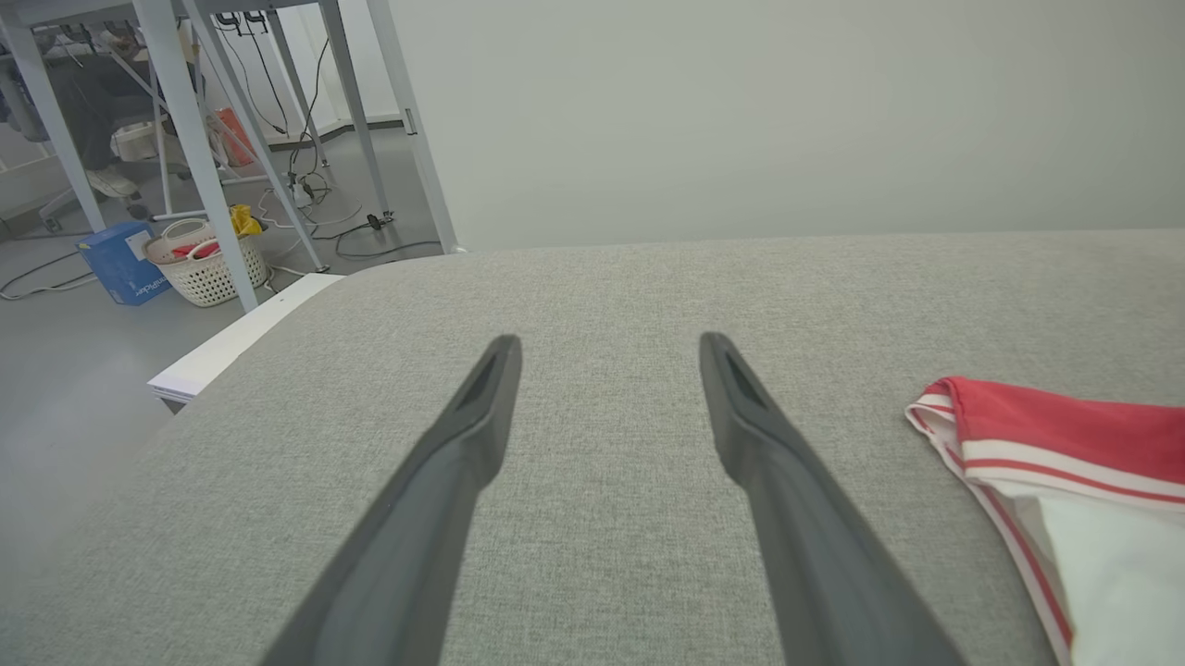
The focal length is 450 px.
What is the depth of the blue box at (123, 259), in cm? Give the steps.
Real size ≈ 23.4 cm
Endpoints: (110, 226), (141, 304)
Apparent size = √((141 - 110)² + (304 - 226)²) = 84 px
Distance from the camera = focal length × real size / apparent size = 450 × 23.4 / 84 = 125.4 cm
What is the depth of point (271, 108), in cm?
221.1
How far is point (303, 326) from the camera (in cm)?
38.5
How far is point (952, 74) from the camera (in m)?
0.50
